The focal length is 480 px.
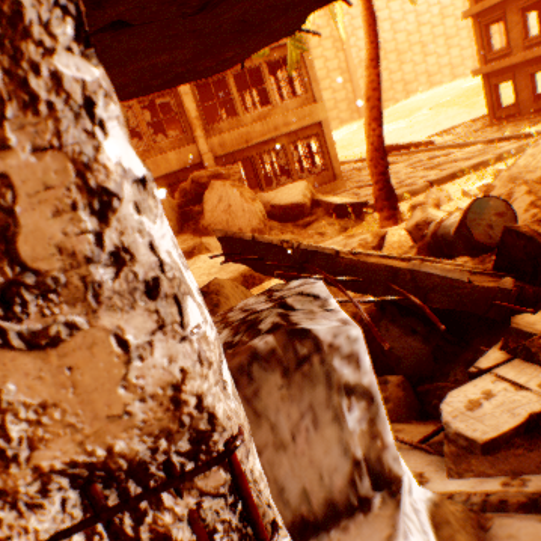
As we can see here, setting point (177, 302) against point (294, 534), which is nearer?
point (177, 302)

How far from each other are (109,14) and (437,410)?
3596mm

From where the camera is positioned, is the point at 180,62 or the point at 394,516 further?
the point at 180,62

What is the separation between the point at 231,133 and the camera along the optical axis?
1822 cm

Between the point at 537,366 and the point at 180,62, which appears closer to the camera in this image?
the point at 537,366

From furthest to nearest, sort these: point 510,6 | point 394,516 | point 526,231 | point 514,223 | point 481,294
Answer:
1. point 510,6
2. point 514,223
3. point 526,231
4. point 481,294
5. point 394,516

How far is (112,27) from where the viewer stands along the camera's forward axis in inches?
108

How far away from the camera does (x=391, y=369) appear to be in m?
4.91

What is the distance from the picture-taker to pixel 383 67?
6946 centimetres

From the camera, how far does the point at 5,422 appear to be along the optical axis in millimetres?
641

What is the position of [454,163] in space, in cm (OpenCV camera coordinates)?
(626, -361, 1729)

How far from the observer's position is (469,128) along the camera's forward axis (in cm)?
3193

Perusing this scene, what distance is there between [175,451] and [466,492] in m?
2.12

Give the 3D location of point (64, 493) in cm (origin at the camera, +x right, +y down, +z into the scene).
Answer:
(-32, 35, 72)

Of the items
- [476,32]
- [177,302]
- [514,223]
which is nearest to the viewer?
[177,302]

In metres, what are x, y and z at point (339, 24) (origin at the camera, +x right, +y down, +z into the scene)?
(2.16, -7.82, 16.19)

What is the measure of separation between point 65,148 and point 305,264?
14.0ft

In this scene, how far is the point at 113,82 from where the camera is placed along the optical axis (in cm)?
409

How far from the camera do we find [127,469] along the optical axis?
74 cm

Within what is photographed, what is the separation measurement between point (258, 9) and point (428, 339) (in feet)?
10.3

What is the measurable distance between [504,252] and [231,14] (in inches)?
135

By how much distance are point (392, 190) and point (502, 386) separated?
9102 millimetres

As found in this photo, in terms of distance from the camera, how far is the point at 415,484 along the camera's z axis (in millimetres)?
1808
